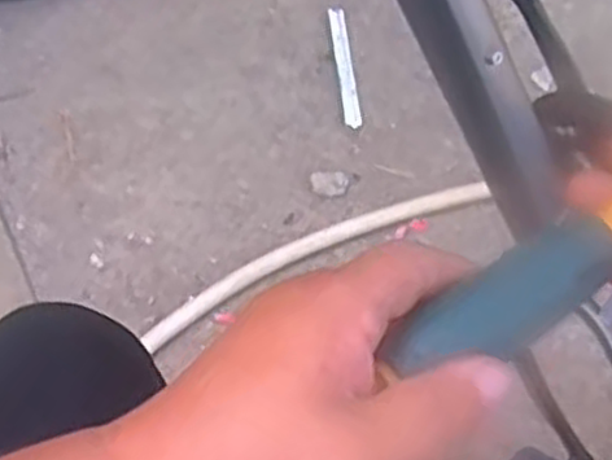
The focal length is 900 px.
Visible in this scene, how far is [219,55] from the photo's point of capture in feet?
3.589

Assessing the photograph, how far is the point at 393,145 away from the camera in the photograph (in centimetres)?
105.7

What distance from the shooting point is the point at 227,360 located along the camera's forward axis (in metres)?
0.269

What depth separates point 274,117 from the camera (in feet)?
3.480

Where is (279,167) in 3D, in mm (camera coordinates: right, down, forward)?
(-30, -70, 1038)

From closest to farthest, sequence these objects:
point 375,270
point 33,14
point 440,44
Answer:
point 375,270 < point 440,44 < point 33,14

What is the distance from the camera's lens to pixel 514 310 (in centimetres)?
29.4

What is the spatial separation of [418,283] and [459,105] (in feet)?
1.050

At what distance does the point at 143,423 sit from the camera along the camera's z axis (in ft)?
0.893

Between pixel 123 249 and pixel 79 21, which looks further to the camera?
pixel 79 21

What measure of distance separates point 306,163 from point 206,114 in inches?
5.04

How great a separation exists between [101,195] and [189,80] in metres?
0.173

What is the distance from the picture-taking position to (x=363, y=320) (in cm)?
27.7

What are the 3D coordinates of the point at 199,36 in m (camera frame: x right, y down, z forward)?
(-0.128, -0.229, 1.106)

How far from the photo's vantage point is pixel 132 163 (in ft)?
3.393

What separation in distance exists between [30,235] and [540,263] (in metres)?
0.784

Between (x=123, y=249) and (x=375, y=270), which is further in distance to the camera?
(x=123, y=249)

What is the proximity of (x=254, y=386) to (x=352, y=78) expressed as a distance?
0.867 metres

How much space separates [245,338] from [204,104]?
81.4cm

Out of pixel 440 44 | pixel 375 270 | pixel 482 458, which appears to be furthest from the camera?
pixel 482 458

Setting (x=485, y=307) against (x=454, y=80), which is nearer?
(x=485, y=307)

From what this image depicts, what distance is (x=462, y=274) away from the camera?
0.311 meters

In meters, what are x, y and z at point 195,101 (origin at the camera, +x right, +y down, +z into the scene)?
(-0.128, -0.147, 1.060)
